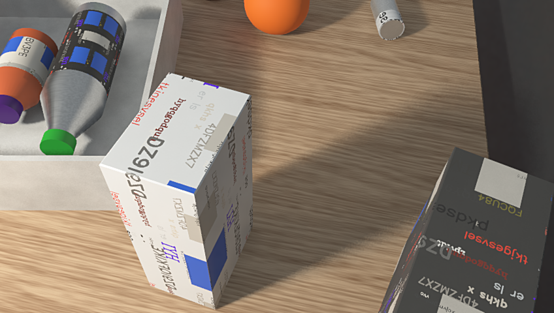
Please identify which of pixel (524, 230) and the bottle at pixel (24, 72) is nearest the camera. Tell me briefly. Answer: Pixel (524, 230).
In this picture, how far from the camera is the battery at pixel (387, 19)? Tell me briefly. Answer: Around 59.5 centimeters.
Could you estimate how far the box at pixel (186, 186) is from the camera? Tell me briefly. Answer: That's 26.0 centimeters.
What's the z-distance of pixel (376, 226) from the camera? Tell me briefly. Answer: Somewhere near 44.2 centimeters.
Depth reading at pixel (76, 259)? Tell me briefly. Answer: Around 41.2 centimeters.
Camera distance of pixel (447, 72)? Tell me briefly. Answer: It's about 58.3 centimeters away.
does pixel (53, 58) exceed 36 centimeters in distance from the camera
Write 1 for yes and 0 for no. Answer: 1
